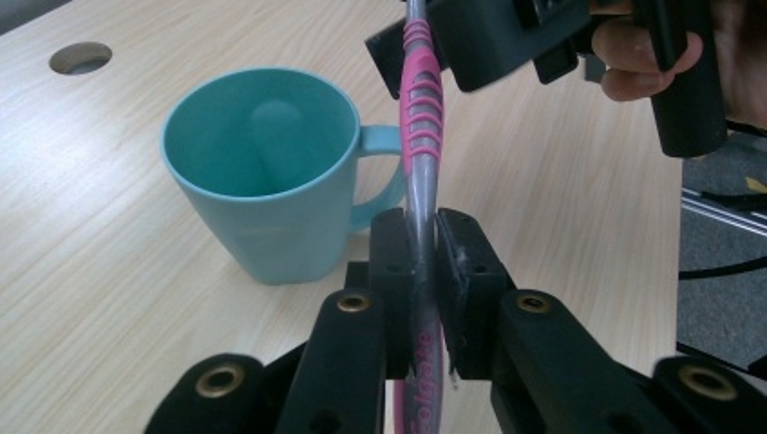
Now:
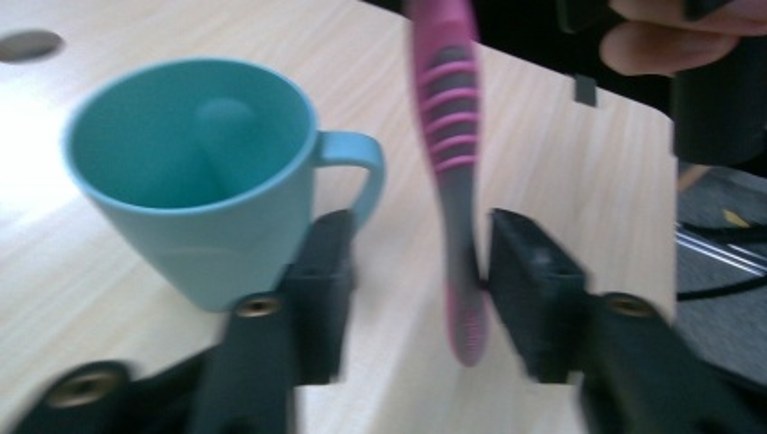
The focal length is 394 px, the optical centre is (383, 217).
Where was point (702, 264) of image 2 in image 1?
[722, 233]
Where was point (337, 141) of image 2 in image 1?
[376, 134]
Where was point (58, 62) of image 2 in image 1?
[109, 70]
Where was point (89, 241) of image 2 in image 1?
[159, 229]
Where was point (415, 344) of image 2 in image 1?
hidden
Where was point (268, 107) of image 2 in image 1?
[312, 107]
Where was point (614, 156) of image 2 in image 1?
[623, 132]
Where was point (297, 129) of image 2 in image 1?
[341, 126]
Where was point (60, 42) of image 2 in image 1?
[108, 52]
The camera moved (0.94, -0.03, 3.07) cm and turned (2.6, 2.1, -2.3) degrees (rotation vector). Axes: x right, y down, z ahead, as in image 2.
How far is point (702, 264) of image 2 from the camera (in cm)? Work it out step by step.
Match in image 1: (722, 233)
Lens distortion: small
Without the rotation = (722, 233) rotated by (-2.6, -2.1, 2.3) degrees = (698, 263)
Parallax in x = 698 - 702 = -4 px, too small to triangulate
Depth ≈ 116.9 cm
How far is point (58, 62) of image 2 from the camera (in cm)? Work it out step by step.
Match in image 1: (109, 70)
Lens distortion: small
Without the rotation = (109, 70) rotated by (-2.6, -2.1, 2.3) degrees = (98, 75)
Parallax in x = 98 - 58 = 40 px
Pixels from centre = 98 - 383 = -285 px
Depth = (focal length · move right - pixels from centre · move ahead) / parallax = (394 · 0.94 - (-285) · 3.07) / 40 = (370.36 - (-874.95)) / 40 = 1245.31 / 40 = 31.1 cm
